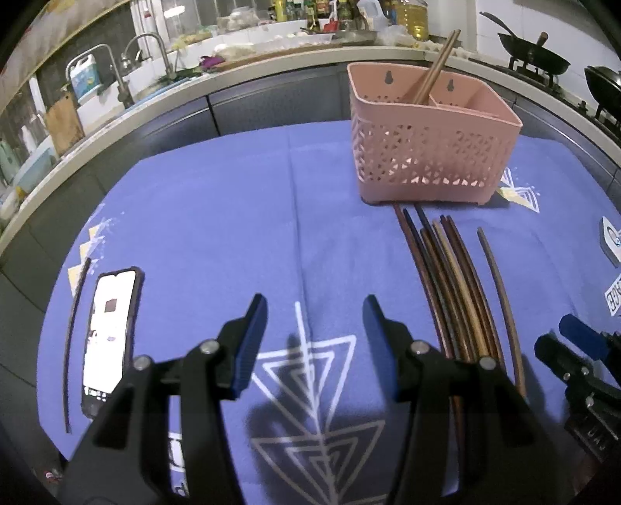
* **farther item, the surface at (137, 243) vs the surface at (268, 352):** the surface at (137, 243)
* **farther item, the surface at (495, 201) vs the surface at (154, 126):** the surface at (154, 126)
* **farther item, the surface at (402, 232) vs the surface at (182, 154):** the surface at (182, 154)
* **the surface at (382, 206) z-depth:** 22.7 centimetres
